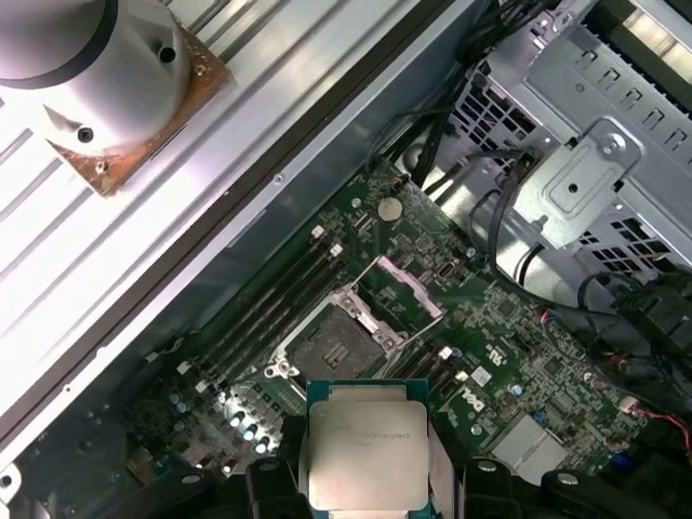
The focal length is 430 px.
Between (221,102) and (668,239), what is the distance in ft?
1.181

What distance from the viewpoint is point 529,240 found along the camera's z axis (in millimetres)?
362

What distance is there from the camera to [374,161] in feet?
1.156

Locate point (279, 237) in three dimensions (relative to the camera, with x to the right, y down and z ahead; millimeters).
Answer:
(-48, -20, 324)

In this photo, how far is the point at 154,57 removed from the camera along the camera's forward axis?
331 millimetres

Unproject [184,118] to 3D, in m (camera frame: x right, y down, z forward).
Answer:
(-0.139, -0.127, 0.373)

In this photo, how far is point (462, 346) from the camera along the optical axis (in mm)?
342

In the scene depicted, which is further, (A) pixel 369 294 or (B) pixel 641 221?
(A) pixel 369 294

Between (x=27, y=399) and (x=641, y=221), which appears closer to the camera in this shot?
(x=27, y=399)

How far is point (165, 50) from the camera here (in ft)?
1.152

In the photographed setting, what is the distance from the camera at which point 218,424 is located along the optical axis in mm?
340

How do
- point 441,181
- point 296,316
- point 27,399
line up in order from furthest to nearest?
1. point 441,181
2. point 296,316
3. point 27,399

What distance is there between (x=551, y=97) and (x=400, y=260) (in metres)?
0.155

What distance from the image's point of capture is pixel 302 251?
13.64 inches

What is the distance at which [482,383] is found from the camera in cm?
34.0

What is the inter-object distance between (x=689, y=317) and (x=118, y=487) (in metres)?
0.383

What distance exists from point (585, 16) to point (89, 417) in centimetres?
41.1

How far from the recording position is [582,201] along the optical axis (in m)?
0.267

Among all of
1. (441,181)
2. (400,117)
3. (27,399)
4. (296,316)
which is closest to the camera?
(27,399)

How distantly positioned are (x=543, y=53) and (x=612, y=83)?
0.048 metres

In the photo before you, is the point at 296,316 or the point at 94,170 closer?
the point at 296,316

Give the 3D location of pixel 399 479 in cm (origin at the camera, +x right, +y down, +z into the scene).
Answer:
(1.9, 7.5, 14.9)

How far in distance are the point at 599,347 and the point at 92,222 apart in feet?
1.440
